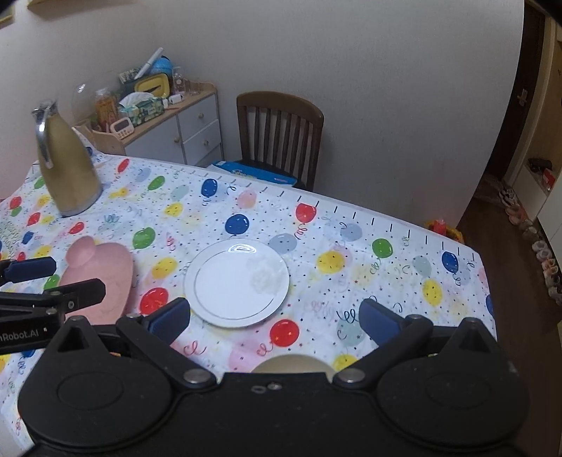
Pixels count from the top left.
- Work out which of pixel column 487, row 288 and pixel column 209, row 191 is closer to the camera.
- Comparing how far pixel column 487, row 288 and pixel column 209, row 191 are from the camera, the nearer is pixel column 487, row 288.
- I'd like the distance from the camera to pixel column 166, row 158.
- The depth of pixel column 166, row 158 is 918 millimetres.
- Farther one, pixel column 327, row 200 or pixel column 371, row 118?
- Between pixel column 327, row 200 and pixel column 371, row 118, the one lying at greater depth is pixel column 371, row 118.
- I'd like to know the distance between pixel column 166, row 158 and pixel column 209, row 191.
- Taking depth into account, pixel column 166, row 158 and pixel column 209, row 191 are 523 millimetres apart.
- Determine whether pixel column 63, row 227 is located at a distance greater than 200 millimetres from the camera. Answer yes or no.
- Yes
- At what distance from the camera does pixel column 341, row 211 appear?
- The scene depth at pixel column 341, row 211 is 499 millimetres.
